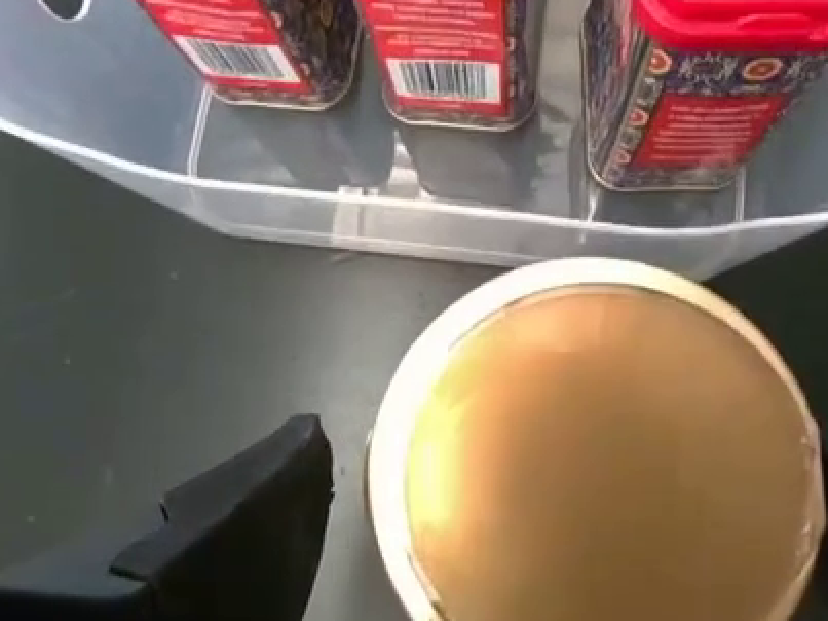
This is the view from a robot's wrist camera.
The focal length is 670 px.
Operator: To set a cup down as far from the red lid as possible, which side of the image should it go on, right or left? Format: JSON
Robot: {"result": "left"}
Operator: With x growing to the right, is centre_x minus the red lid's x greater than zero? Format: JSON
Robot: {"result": "no"}
